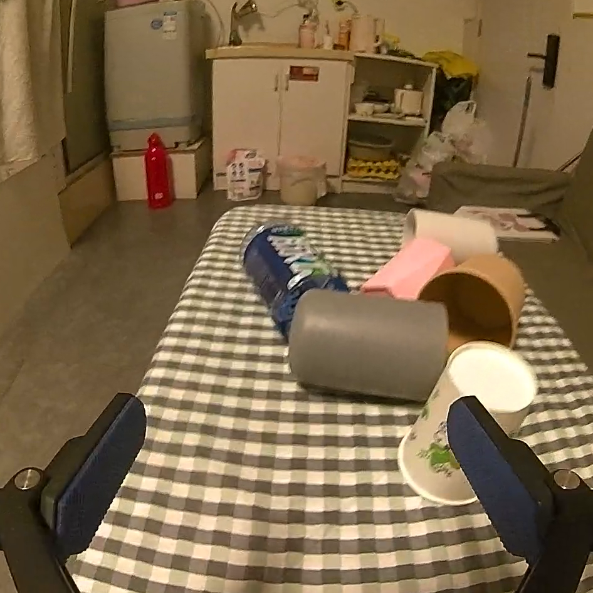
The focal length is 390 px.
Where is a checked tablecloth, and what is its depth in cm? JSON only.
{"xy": [279, 520], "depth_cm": 18.9}
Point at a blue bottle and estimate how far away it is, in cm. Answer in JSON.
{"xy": [288, 269], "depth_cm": 29.5}
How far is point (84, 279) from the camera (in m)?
1.306
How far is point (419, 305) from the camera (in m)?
0.254
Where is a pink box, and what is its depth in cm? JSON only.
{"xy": [410, 269], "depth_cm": 32.6}
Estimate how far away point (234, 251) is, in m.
0.450
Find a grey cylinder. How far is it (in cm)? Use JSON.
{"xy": [367, 354], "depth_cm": 24.2}
